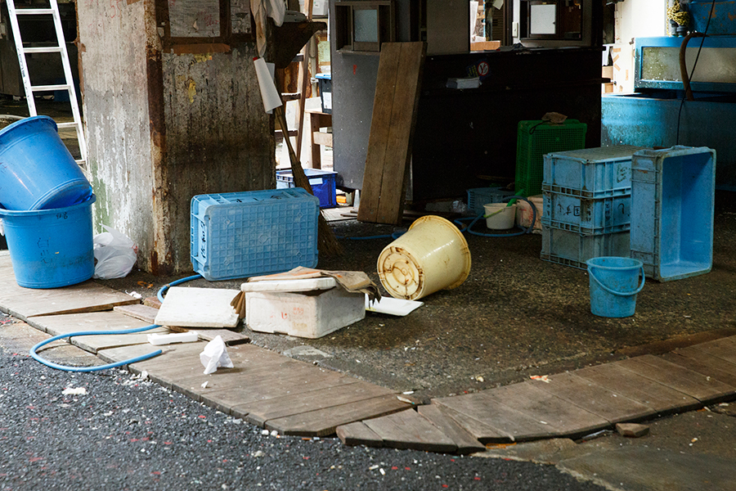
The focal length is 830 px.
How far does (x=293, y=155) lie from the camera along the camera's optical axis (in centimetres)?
652

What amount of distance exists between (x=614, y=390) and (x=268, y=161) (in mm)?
3399

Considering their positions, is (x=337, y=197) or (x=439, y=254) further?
(x=337, y=197)

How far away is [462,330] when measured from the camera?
4.69 meters

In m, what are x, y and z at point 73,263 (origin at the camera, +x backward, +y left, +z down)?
(-5.65, 2.01, 0.13)

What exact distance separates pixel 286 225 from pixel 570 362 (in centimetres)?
243

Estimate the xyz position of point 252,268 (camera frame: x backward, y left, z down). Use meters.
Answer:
(-5.83, 0.82, 0.16)

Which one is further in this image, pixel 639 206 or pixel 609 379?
pixel 639 206

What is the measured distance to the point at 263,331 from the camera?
15.4 feet

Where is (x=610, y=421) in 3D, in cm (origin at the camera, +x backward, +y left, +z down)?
(-346, -102, 73)

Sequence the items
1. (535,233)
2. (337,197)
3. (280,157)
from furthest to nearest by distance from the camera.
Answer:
1. (280,157)
2. (337,197)
3. (535,233)

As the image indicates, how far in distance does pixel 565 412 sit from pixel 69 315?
310cm

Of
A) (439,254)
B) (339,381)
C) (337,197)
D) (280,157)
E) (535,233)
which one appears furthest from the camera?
(280,157)

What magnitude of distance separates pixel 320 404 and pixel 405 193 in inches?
166

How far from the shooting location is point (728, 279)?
5602mm

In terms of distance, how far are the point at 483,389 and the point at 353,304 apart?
46.5 inches

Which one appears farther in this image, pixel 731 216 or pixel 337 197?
pixel 337 197

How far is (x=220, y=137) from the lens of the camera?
6.02 metres

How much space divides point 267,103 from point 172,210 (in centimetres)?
105

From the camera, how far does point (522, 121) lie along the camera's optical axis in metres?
8.02

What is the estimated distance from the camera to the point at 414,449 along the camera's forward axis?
3.25 meters

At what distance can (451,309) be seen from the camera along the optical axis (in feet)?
16.7

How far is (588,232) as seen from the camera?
5797 millimetres
